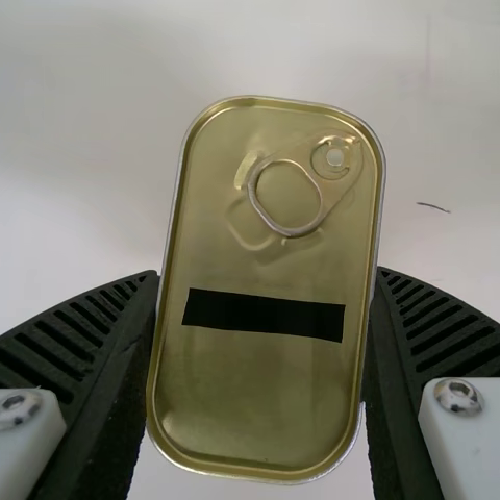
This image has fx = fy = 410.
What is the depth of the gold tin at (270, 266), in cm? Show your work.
Real size ≈ 10.5 cm
Opposite edges: (244, 477), (291, 101)
Size in the image = √((291 − 244)² + (477 − 101)²) = 379 px
Distance from the camera = focal length × real size / size in the image = 410 × 10.5 / 379 = 11.4 cm
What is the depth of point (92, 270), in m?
0.214
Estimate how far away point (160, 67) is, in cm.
22.2
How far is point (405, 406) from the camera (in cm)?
7.6
